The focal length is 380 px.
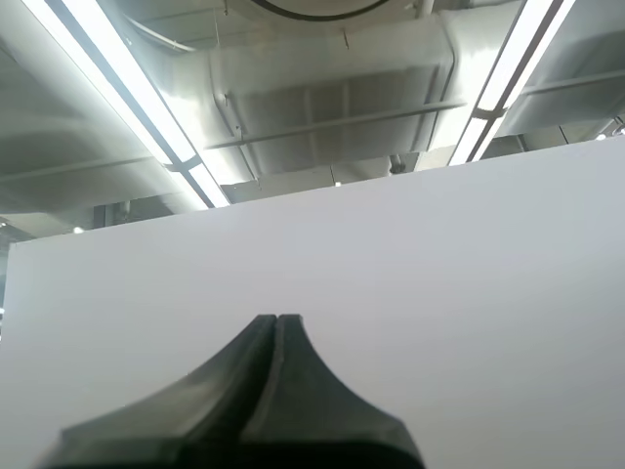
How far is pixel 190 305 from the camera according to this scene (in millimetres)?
551

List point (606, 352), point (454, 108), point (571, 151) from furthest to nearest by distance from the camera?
1. point (454, 108)
2. point (571, 151)
3. point (606, 352)

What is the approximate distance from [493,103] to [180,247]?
7.124 feet

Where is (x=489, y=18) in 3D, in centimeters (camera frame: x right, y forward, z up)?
(96.4, 212.6, 121.9)

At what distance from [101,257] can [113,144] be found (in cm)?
227.6

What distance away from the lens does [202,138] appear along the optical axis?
2.505m

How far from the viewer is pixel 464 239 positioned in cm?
56.4

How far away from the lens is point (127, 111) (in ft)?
6.549

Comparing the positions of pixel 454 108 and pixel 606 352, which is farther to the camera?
pixel 454 108

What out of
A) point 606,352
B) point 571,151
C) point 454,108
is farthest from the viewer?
point 454,108

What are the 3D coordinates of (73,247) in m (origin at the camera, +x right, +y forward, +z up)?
(-0.395, 0.604, -0.023)

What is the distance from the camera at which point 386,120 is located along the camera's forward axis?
248.1 centimetres

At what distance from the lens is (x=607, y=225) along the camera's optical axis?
1.835 ft

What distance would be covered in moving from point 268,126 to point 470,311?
84.83 inches

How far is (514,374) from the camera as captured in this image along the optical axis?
502mm

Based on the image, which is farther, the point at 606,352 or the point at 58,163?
the point at 58,163

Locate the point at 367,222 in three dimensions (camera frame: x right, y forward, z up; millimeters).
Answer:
(73, 578, 17)

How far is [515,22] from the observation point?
5.561 ft

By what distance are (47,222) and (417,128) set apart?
3829 millimetres

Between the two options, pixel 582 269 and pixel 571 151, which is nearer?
pixel 582 269

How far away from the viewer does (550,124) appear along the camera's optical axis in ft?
8.800

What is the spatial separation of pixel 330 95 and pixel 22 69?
162.8cm

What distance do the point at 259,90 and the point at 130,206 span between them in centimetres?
218.9
